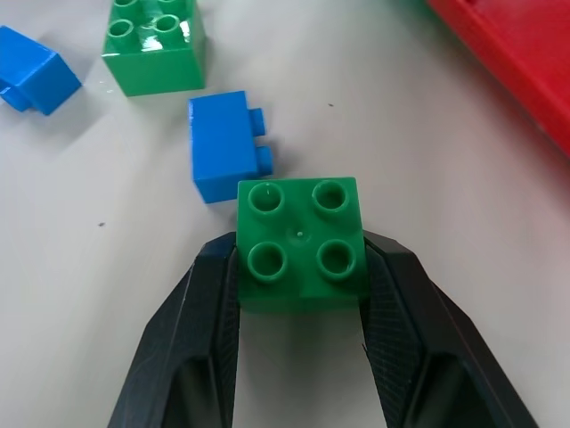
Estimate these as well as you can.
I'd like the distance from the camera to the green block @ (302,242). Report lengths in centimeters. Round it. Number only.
8
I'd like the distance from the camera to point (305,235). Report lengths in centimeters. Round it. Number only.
8
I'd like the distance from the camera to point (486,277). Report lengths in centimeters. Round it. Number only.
10
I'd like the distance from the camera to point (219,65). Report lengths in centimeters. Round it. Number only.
15
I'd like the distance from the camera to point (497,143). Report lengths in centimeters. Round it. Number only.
12
